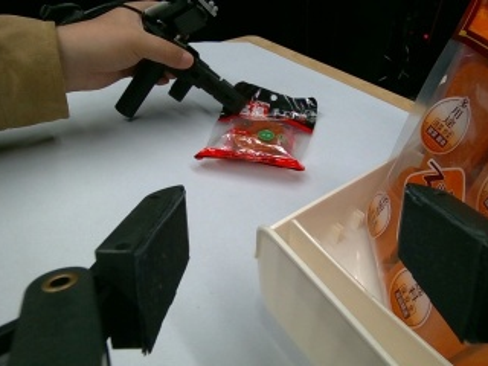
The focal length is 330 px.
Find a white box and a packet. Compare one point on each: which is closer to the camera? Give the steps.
White box: pixel (343, 330), depth ≈ 13.7 cm
Packet: pixel (263, 134), depth ≈ 35.3 cm
Comparison: 13.7 < 35.3
Closer to the camera: white box
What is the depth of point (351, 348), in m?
0.140
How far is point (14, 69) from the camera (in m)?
0.280
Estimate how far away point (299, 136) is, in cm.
38.5
